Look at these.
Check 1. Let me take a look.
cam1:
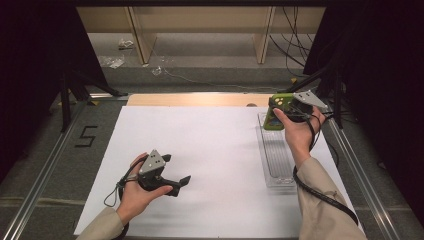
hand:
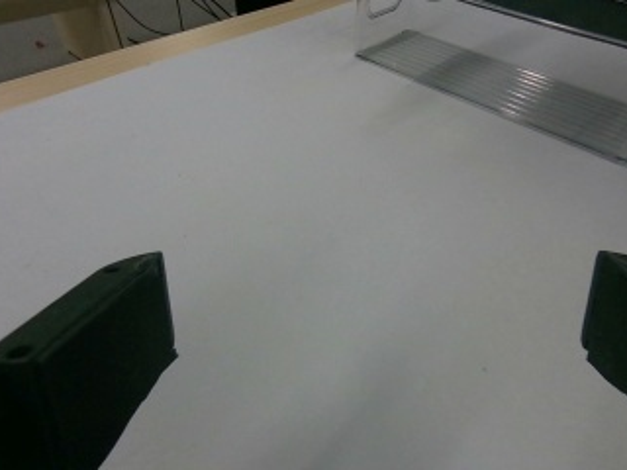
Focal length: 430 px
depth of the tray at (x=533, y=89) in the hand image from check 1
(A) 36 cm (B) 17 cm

A

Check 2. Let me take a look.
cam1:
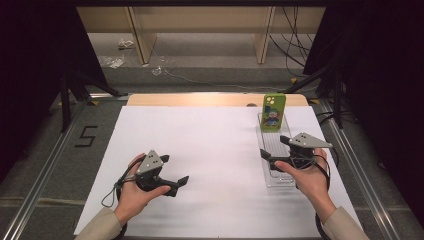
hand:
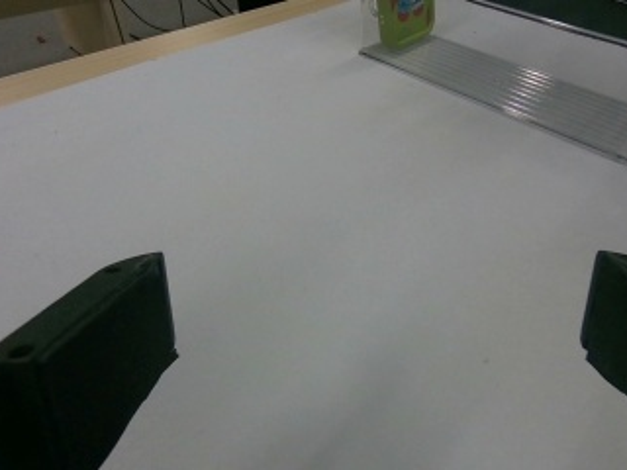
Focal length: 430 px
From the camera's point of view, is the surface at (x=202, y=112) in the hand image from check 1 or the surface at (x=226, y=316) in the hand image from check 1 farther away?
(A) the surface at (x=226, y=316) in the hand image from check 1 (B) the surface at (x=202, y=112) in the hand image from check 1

B

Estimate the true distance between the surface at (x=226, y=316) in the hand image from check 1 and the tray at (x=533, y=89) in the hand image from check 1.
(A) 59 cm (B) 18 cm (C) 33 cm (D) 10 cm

C

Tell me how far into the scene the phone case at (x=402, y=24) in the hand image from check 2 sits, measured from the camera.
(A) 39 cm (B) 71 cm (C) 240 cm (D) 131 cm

A

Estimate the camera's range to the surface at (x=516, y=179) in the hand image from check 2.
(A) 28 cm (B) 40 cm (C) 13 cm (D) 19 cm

A

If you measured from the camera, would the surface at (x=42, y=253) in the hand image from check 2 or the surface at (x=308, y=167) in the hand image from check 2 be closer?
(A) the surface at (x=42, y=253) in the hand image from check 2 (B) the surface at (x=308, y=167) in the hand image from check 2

A

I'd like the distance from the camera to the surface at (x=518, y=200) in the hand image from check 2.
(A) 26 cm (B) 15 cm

A

